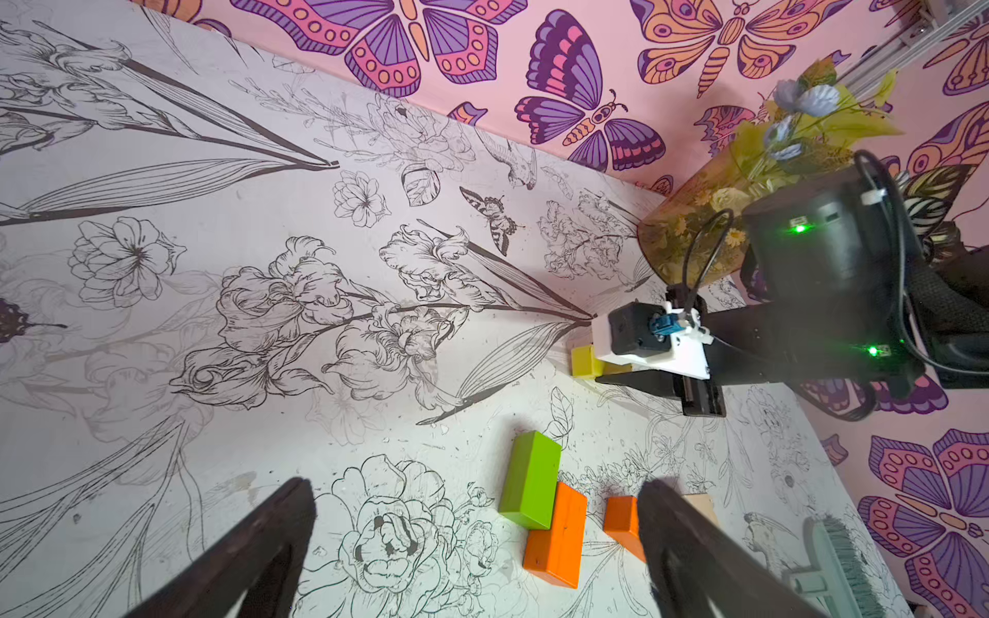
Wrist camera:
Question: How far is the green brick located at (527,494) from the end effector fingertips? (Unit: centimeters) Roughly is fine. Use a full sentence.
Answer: The green brick located at (527,494) sits 19 cm from the gripper's fingertips.

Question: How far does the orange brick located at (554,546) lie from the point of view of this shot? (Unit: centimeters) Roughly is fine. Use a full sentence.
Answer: From the viewpoint of this photo, the orange brick located at (554,546) is 25 cm away.

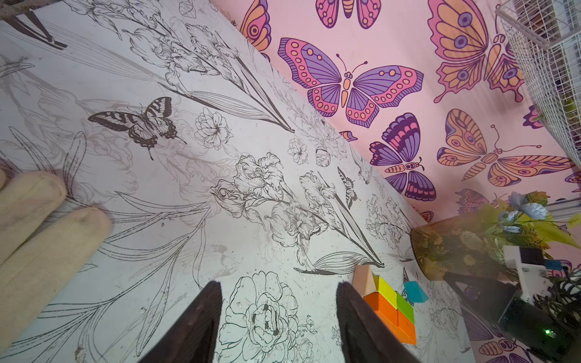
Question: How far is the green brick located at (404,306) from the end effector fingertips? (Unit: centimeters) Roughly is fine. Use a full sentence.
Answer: The green brick located at (404,306) sits 41 cm from the gripper's fingertips.

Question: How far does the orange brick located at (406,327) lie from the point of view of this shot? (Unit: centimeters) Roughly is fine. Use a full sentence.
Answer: From the viewpoint of this photo, the orange brick located at (406,327) is 36 cm away.

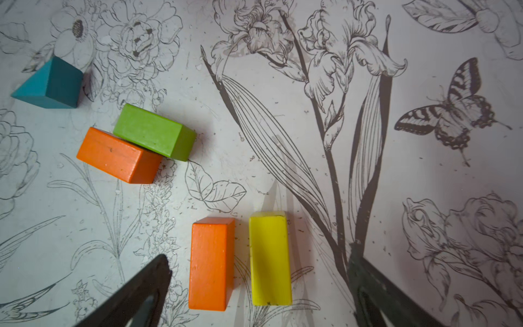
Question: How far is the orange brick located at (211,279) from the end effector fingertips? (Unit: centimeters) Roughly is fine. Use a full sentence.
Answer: The orange brick located at (211,279) sits 7 cm from the gripper's fingertips.

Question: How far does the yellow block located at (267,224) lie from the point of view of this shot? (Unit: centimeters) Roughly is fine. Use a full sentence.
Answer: From the viewpoint of this photo, the yellow block is 14 cm away.

